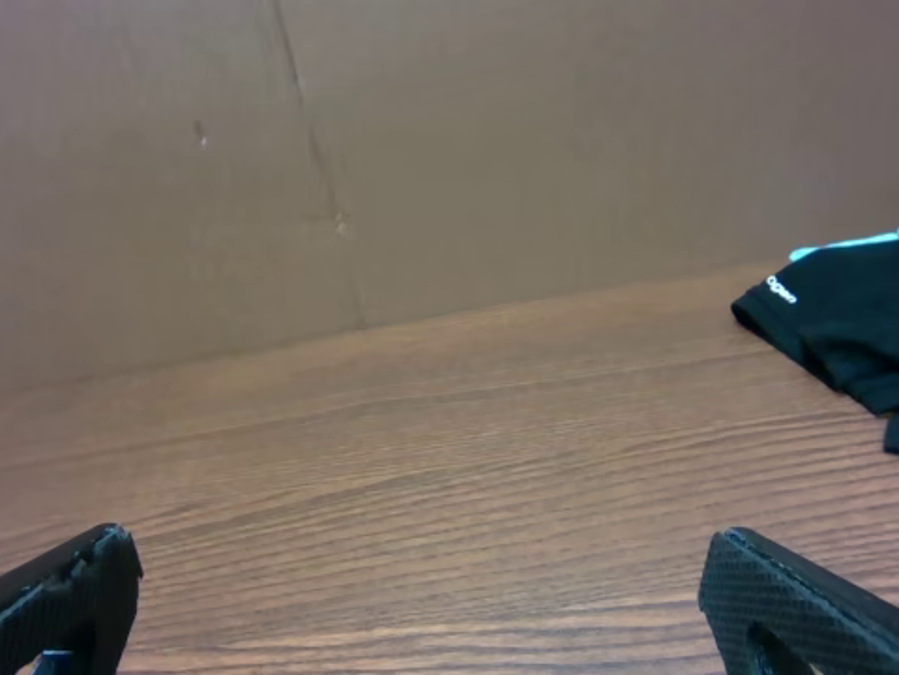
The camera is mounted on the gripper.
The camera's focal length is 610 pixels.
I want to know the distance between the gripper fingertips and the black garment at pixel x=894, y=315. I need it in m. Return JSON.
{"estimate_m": 0.433}

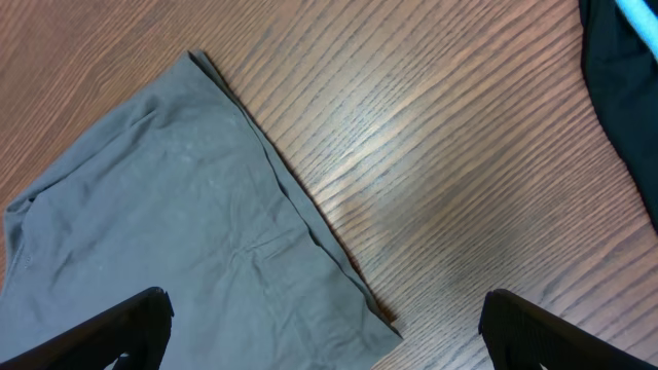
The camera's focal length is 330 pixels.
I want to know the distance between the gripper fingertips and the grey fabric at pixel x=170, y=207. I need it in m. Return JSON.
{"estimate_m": 0.248}

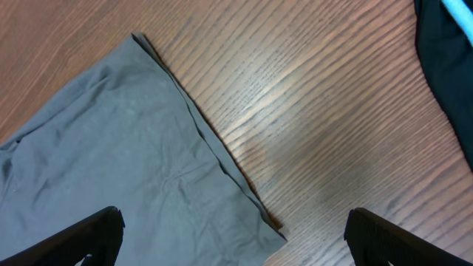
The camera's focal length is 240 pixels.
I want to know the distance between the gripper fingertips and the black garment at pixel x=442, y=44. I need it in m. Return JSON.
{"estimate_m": 0.248}

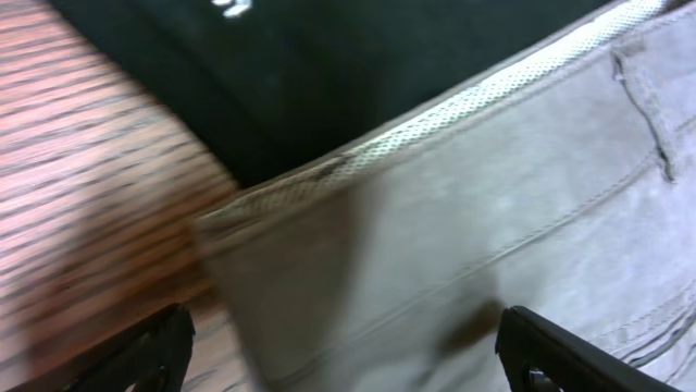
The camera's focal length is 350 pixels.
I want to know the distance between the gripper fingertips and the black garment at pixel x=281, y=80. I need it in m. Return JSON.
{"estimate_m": 0.069}

